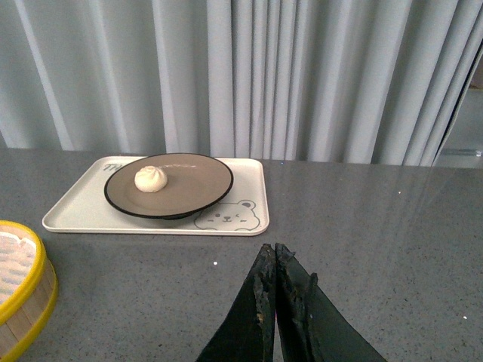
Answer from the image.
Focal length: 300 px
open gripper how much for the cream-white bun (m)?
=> 0.057
